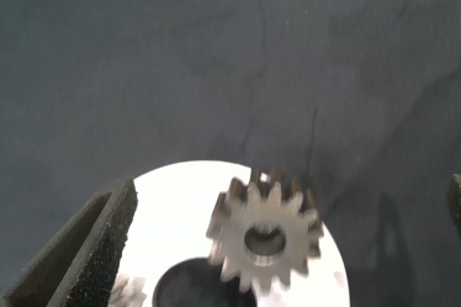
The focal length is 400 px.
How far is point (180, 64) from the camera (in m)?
0.19
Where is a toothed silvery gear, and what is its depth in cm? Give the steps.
Position in the image: (266, 226)
Edge pixels: (208, 231), (322, 231)
Apparent span = 322 - 208 = 114 px
True span: about 4.1 cm
Depth = focal length * true span / apparent span = 400 * 4.1 / 114 = 14.4 cm
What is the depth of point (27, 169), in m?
0.20
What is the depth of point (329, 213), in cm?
19.4
